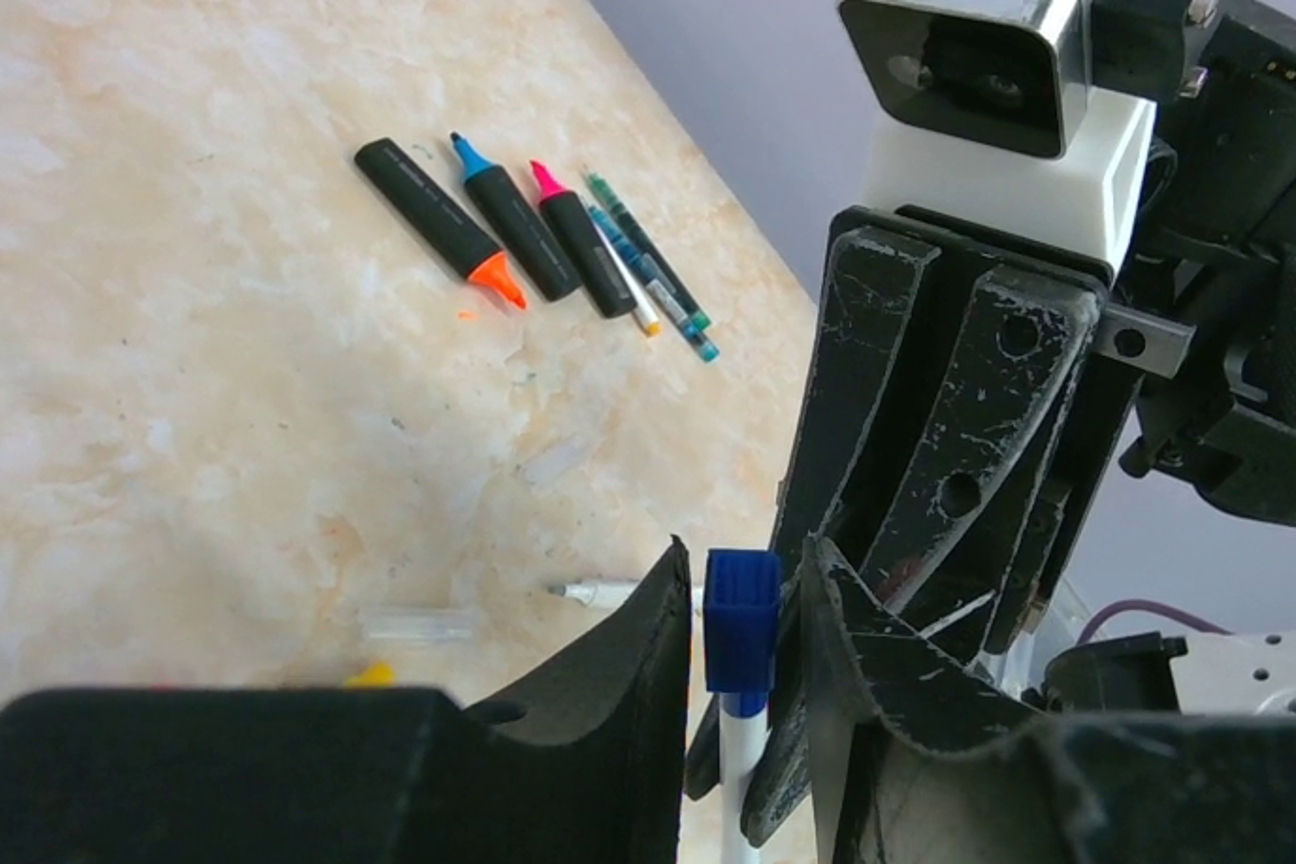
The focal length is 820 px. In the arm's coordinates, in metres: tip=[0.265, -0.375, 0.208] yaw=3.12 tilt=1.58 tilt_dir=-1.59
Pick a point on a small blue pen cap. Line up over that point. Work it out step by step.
Small blue pen cap: at (741, 569)
Going straight down, the gripper lands at: (342, 802)
Error right in the image ≈ -0.005 m (as if seen from straight overhead; perspective puts the point's pixel right of the landing spot)
Error up in the image ≈ -0.006 m (as if seen from straight overhead; perspective puts the point's pixel above the landing spot)
Image right, in the arm's axes = (cos(yaw), sin(yaw)) = (cos(3.12), sin(3.12)) = (-1.000, 0.022)
Image up, in the arm's axes = (-sin(yaw), cos(yaw)) = (-0.022, -1.000)
Move = error right × image right + error up × image up = -0.005 × (-1.000, 0.022) + (-0.006) × (-0.022, -1.000) = (0.005, 0.006) m
Target = tip + move = (0.265, -0.375) + (0.005, 0.006) = (0.270, -0.369) m
Distance to move = √(0.005² + 0.006²) = 0.008 m
Lined up to begin with (within 0.02 m)? 0.008 < 0.02, so yes
